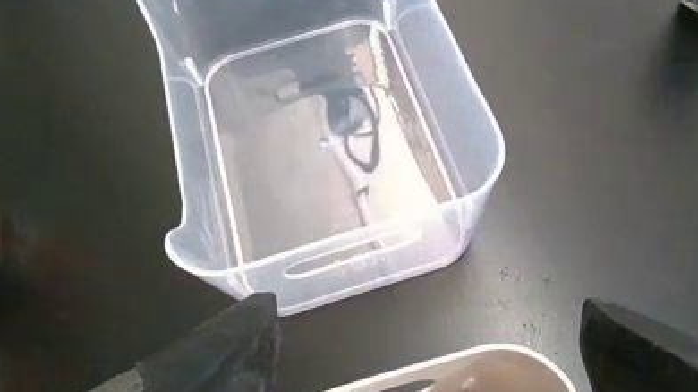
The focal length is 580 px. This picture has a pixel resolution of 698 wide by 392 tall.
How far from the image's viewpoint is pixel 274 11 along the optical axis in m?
0.37

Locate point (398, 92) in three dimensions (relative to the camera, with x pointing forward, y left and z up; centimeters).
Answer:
(35.4, -3.1, 6.3)

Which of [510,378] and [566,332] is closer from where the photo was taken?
[510,378]

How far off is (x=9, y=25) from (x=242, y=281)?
319 mm

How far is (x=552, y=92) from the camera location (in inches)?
13.27

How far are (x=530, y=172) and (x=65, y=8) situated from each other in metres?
0.34

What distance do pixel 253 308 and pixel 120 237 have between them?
25.6 centimetres

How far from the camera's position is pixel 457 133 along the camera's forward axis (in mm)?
298

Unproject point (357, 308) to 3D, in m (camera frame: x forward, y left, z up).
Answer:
(0.291, -0.005, -0.057)

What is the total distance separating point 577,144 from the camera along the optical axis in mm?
318

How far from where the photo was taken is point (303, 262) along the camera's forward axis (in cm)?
23.1

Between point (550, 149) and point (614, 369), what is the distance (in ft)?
0.81

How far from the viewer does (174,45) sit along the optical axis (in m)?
0.34

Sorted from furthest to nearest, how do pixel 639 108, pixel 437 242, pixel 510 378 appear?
pixel 639 108
pixel 437 242
pixel 510 378

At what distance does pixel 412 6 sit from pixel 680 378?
0.27 m

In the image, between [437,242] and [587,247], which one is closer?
[437,242]

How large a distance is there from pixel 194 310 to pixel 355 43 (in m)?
0.19

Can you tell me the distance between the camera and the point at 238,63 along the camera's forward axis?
1.259 feet

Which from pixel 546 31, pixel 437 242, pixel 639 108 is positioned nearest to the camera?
pixel 437 242

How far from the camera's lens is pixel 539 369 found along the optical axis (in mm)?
191

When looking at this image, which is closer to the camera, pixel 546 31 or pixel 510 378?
pixel 510 378

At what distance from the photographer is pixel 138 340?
29.9 cm

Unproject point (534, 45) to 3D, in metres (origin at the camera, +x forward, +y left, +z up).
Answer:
(0.356, -0.115, 0.092)
